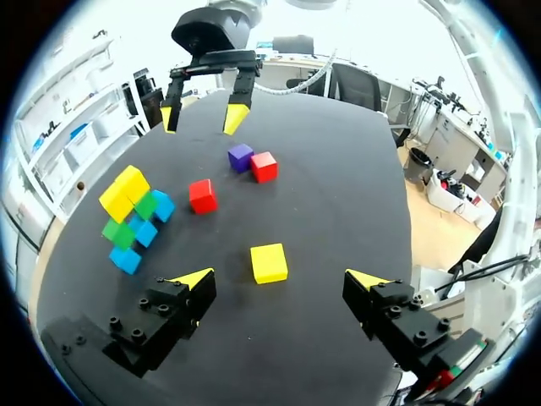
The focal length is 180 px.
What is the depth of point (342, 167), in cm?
28.8
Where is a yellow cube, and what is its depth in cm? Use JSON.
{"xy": [269, 266], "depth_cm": 15.5}
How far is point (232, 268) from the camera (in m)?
0.182
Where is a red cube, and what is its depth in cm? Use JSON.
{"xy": [264, 164], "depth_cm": 24.2}
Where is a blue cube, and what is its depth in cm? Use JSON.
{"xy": [166, 206], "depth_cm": 21.0}
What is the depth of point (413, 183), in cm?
138.9
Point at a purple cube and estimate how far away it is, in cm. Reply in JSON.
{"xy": [241, 152], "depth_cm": 26.0}
